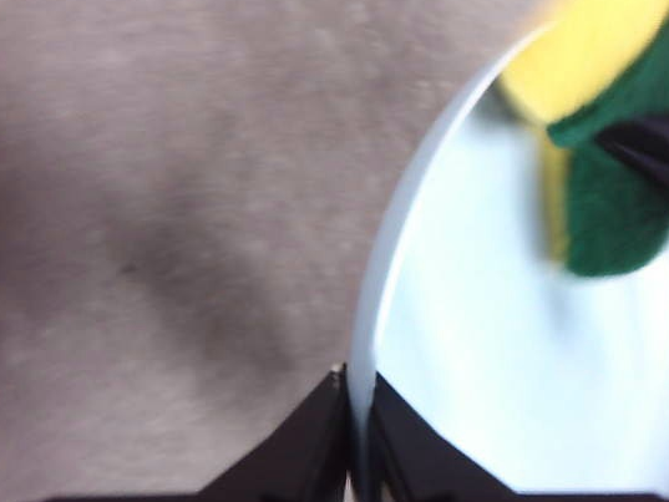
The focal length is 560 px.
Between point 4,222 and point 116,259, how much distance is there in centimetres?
4.5

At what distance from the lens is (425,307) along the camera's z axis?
0.151 meters

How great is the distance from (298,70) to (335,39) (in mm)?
39

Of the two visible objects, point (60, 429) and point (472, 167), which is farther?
point (60, 429)

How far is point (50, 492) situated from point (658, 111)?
258 mm

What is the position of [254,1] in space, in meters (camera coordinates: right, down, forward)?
(-0.045, -0.142, 0.331)

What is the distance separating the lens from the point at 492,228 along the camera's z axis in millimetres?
167

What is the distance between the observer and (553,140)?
0.177m

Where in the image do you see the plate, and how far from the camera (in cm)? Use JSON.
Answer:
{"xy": [545, 359], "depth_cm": 18.0}

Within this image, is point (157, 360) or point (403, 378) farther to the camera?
point (157, 360)

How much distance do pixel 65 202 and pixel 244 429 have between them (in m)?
0.128

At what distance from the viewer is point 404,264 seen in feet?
0.477

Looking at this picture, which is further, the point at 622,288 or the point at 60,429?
the point at 60,429

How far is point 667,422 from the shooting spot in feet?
0.676

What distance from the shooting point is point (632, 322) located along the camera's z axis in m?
0.203

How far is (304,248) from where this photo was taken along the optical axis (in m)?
0.299

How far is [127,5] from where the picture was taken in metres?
0.292

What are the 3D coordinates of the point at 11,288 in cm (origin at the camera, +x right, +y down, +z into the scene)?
(-13.0, 1.5, 23.3)
